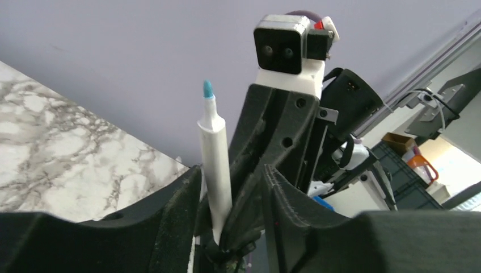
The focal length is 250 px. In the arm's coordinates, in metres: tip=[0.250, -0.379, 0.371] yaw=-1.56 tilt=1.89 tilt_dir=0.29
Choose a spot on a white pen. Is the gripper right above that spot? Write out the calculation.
White pen: pixel (211, 123)
Spot straight below the gripper: below the picture
Error right in the picture ~ -0.032 m
Error up in the picture ~ -0.028 m (measured in the arm's xy plane; from this camera angle, the point appears above the landing spot)
Picture right, in the arm's axes = (cos(yaw), sin(yaw)) = (cos(-1.56), sin(-1.56)) = (0.011, -1.000)
Picture up, in the arm's axes = (-sin(yaw), cos(yaw)) = (1.000, 0.011)
Move = error right * picture right + error up * picture up = -0.032 * (0.011, -1.000) + (-0.028) * (1.000, 0.011) = (-0.028, 0.032) m
Goal = tip + move = (0.250, -0.379) + (-0.028, 0.032) = (0.222, -0.347) m
Distance to move = sqrt((-0.028)**2 + 0.032**2) = 0.043 m
Lined up (within 0.02 m)? 0.043 >= 0.02, so no
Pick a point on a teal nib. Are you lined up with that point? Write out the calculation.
Teal nib: pixel (207, 86)
Spot straight below the gripper: below the picture
Error right in the picture ~ -0.043 m
Error up in the picture ~ -0.026 m (measured in the arm's xy plane; from this camera angle, the point appears above the landing spot)
Picture right, in the arm's axes = (cos(yaw), sin(yaw)) = (cos(-1.56), sin(-1.56)) = (0.011, -1.000)
Picture up, in the arm's axes = (-sin(yaw), cos(yaw)) = (1.000, 0.011)
Move = error right * picture right + error up * picture up = -0.043 * (0.011, -1.000) + (-0.026) * (1.000, 0.011) = (-0.026, 0.043) m
Goal = tip + move = (0.250, -0.379) + (-0.026, 0.043) = (0.224, -0.336) m
Distance to move = sqrt((-0.026)**2 + 0.043**2) = 0.050 m
Lined up (within 0.02 m)? 0.050 >= 0.02, so no
